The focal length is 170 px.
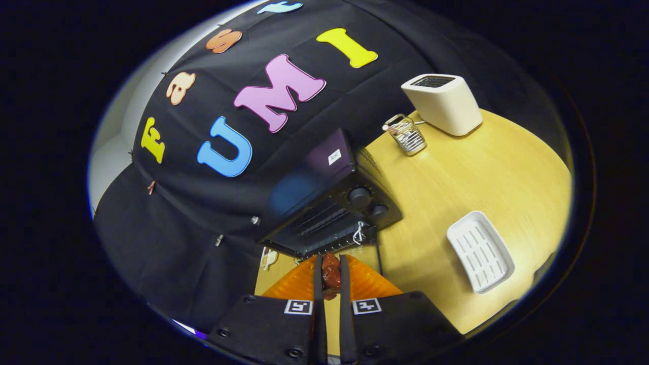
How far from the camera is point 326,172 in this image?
30.6 cm

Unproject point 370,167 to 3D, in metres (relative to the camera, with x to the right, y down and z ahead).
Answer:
(0.084, -0.052, 0.329)

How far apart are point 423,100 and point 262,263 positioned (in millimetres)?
925

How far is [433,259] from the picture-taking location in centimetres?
22.9

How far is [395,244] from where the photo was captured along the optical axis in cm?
31.2

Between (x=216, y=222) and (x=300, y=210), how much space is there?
943mm

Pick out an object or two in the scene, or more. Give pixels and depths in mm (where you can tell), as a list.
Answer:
- wire rack (405, 134)
- white tray (479, 252)
- wooden desk (456, 182): 287 mm
- white toaster (443, 103): 256 mm

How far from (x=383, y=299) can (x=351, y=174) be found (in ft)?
0.678

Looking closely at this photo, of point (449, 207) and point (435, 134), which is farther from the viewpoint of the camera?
point (435, 134)

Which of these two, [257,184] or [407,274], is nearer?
[407,274]

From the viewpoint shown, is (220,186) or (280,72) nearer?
(280,72)

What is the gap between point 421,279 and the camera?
218 mm

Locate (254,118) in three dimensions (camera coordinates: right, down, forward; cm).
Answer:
(-34.3, -37.4, 64.5)

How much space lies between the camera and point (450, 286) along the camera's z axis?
0.166 m

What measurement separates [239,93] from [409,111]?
81.1cm

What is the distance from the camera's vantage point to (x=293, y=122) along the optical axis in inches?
26.81

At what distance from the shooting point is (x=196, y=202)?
810 mm

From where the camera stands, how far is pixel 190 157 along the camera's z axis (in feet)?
2.297
